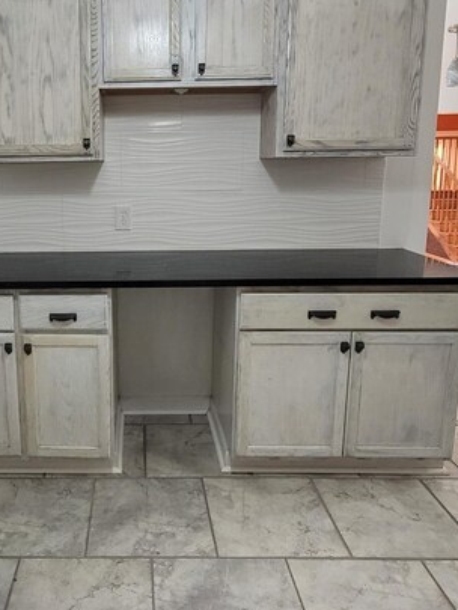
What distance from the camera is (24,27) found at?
1.97m

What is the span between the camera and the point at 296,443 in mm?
2383

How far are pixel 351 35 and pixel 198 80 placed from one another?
659 mm

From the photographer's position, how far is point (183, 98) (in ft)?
8.00

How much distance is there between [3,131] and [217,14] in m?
1.03

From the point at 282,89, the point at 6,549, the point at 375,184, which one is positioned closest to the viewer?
the point at 6,549

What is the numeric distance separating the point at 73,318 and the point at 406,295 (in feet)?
4.42

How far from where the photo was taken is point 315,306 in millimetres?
2242

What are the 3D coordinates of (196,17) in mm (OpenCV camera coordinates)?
(-140, -1203, 2085)

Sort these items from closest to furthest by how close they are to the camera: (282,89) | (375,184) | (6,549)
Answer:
1. (6,549)
2. (282,89)
3. (375,184)

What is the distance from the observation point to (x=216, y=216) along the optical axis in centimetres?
265

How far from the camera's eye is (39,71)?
2029 mm

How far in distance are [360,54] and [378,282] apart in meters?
0.95

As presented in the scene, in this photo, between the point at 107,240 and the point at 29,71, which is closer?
the point at 29,71

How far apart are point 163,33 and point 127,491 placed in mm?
1914

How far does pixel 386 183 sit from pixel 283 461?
56.3 inches

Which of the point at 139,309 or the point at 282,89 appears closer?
the point at 282,89

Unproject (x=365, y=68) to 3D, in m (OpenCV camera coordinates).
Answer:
(0.56, -1.01, 2.26)

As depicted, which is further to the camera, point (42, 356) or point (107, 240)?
point (107, 240)

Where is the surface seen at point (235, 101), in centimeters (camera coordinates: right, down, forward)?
(2, -99, 250)

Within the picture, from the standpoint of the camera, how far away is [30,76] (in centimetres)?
203

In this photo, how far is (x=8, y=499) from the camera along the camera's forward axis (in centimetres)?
212

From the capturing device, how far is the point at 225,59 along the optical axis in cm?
216
